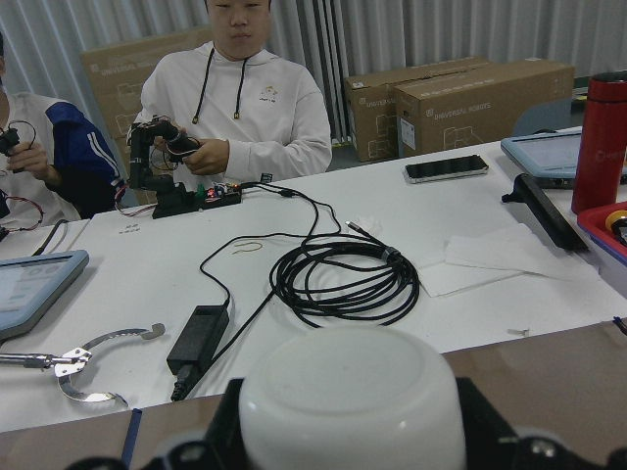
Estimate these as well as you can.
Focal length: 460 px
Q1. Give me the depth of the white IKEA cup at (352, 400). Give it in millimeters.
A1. 109 mm or so.

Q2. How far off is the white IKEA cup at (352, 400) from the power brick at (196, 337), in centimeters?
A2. Around 52.7 cm, point to point.

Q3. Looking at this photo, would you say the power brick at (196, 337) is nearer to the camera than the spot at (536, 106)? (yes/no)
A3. Yes

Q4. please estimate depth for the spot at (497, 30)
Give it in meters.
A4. The depth is 3.117 m.

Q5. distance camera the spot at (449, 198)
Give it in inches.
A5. Looks like 34.6 in.

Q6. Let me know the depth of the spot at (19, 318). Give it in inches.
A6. The camera is 27.2 in from the spot at (19, 318).

